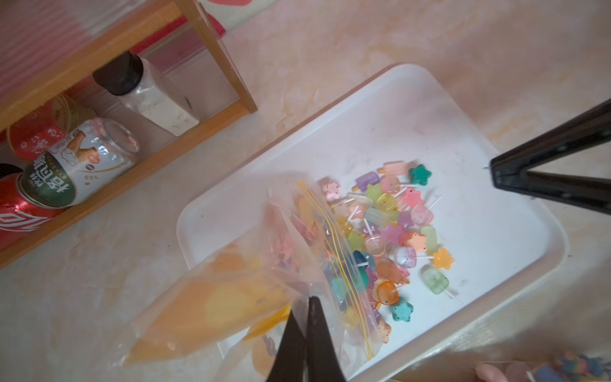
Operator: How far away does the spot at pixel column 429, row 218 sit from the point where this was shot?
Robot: around 247 millimeters
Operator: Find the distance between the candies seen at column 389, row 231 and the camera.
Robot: around 250 millimeters
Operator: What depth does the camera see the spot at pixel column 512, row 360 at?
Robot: around 212 millimeters
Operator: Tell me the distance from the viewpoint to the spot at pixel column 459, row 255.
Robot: around 236 millimeters
